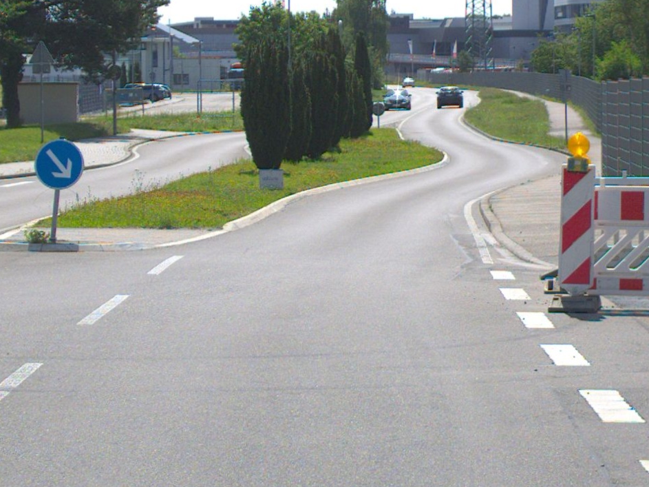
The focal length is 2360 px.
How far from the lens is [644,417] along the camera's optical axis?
12.9 m

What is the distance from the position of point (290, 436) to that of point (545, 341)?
5.44 metres

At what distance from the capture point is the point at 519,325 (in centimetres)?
1848

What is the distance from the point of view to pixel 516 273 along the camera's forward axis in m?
25.0

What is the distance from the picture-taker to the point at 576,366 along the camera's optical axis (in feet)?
51.1

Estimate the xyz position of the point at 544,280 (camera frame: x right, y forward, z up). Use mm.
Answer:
(2227, 23943, -368)

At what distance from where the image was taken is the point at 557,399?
1367 centimetres

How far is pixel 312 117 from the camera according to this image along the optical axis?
55.3m

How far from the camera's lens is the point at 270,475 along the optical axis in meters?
10.7

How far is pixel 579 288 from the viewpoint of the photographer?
882 inches

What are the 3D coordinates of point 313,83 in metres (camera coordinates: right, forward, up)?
(-0.29, 61.83, 4.17)

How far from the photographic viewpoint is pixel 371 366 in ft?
50.4

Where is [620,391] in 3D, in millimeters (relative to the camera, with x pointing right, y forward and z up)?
(1757, 14017, -873)
